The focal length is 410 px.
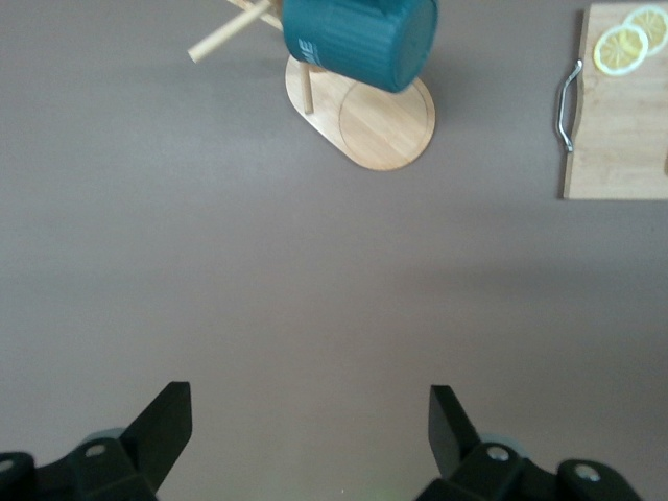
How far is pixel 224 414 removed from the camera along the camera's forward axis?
66.3 cm

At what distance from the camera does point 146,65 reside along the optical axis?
1.840ft

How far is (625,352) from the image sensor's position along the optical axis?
595 mm

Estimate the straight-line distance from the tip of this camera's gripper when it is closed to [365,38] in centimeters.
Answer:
24.6

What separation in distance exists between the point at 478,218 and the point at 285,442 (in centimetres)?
46.9

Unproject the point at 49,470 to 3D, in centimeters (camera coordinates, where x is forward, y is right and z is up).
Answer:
(10.6, -7.6, -5.7)

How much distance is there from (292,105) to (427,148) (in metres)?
0.195

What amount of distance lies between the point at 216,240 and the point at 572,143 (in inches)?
20.15

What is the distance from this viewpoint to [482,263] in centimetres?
58.3

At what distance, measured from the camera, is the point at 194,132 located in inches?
22.62

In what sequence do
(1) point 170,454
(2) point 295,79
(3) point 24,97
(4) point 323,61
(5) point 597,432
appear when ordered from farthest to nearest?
(5) point 597,432, (3) point 24,97, (2) point 295,79, (4) point 323,61, (1) point 170,454

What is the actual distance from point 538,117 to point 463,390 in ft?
1.348

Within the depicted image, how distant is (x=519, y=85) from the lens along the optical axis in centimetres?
53.2

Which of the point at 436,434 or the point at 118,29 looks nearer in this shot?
the point at 436,434

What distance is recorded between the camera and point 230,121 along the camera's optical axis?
56.8 cm

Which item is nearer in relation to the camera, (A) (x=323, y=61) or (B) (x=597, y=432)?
(A) (x=323, y=61)

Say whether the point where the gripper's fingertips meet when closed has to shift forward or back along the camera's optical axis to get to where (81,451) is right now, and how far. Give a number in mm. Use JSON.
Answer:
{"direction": "back", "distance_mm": 61}

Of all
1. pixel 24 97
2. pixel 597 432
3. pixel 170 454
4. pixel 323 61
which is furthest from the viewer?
pixel 597 432

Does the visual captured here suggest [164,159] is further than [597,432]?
No

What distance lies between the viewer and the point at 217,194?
590 mm

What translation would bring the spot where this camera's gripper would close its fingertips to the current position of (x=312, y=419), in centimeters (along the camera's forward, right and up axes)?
(48.9, -2.9, -20.3)

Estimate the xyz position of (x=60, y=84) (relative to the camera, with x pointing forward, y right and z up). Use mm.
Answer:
(574, -396, 245)

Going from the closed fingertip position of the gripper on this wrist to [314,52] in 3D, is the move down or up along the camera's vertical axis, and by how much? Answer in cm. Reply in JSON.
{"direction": "up", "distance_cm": 21.8}

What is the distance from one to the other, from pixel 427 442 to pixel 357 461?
12.0 centimetres

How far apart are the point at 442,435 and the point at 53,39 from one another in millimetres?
708

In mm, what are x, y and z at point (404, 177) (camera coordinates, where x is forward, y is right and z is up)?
(566, 94, 108)

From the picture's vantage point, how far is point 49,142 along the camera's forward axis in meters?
0.591
